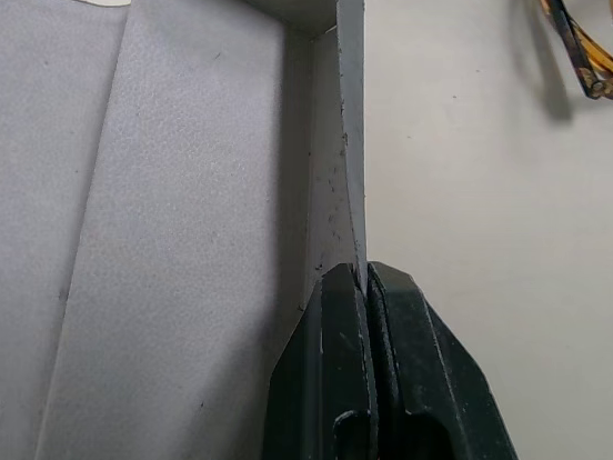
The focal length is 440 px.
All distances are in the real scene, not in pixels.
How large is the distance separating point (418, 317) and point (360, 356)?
18 millimetres

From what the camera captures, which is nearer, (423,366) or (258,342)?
(423,366)

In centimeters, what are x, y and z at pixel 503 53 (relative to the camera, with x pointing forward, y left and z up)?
(13.5, -6.1, 5.5)

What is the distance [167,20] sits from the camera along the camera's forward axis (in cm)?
12.7

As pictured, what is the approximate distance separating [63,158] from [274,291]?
2.35 inches

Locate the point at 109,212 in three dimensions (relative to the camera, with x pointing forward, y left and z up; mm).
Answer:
(101, 45, 4)

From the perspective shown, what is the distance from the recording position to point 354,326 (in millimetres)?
72

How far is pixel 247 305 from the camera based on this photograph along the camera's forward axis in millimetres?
100

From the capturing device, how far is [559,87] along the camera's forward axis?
130mm

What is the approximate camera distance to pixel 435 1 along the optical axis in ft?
0.461

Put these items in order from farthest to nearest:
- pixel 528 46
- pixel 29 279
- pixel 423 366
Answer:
pixel 528 46 > pixel 29 279 > pixel 423 366

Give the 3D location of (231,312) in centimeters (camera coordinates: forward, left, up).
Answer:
(9.8, 1.7, -1.8)

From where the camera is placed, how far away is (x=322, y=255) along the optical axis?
4.24 inches

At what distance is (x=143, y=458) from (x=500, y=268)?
91 mm

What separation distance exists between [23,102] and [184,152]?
0.047 meters

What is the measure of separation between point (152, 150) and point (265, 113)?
3.1 centimetres

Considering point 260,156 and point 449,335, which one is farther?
point 260,156

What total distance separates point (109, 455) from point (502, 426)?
2.64 inches

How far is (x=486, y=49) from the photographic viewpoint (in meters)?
0.136

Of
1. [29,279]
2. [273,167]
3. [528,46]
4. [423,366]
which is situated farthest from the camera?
[528,46]

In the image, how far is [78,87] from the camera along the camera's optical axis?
0.339 ft

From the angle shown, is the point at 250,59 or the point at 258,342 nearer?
the point at 258,342

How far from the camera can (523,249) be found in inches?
4.45
